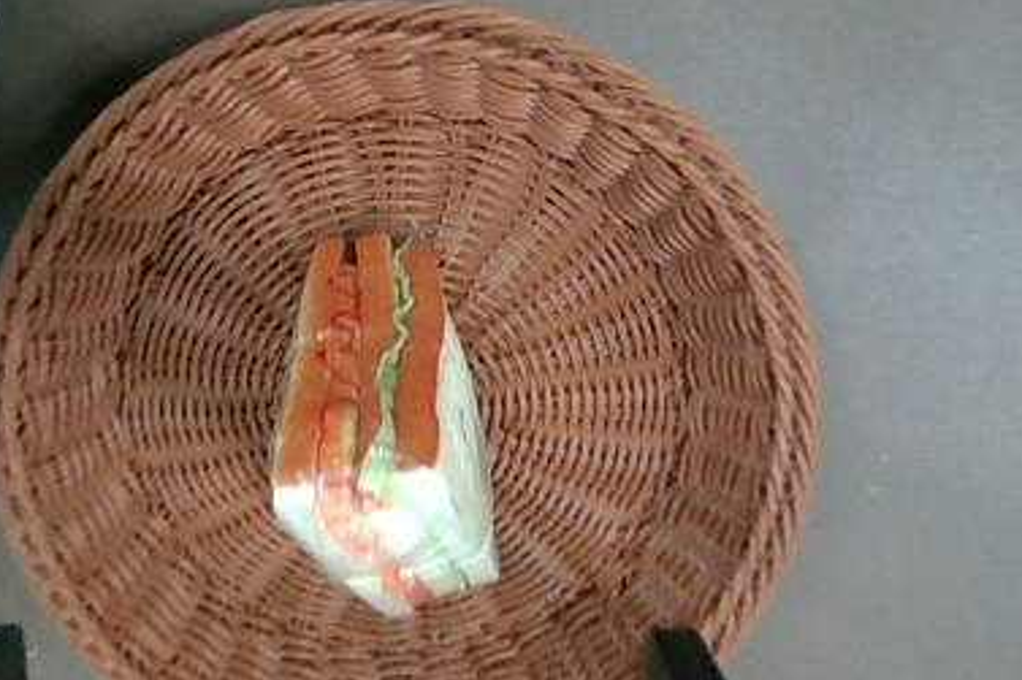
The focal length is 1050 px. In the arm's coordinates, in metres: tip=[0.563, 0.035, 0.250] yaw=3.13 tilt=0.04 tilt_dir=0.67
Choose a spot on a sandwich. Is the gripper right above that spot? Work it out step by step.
Sandwich: pixel (386, 426)
Spot straight below the gripper: (394, 391)
Offset right in the image ~ -0.002 m
Offset up in the image ~ -0.008 m
Image right, in the arm's axes = (cos(yaw), sin(yaw)) = (cos(3.13), sin(3.13)) = (-1.000, 0.012)
Image up, in the arm's axes = (-sin(yaw), cos(yaw)) = (-0.012, -1.000)
Move = offset right * image right + offset up * image up = -0.002 * (-1.000, 0.012) + (-0.008) * (-0.012, -1.000) = (0.002, 0.008) m
Goal = tip + move = (0.563, 0.035) + (0.002, 0.008) = (0.565, 0.043) m
Length of the move = sqrt(0.002**2 + 0.008**2) = 0.008 m
Lined up (within 0.02 m)? 0.008 < 0.02, so yes
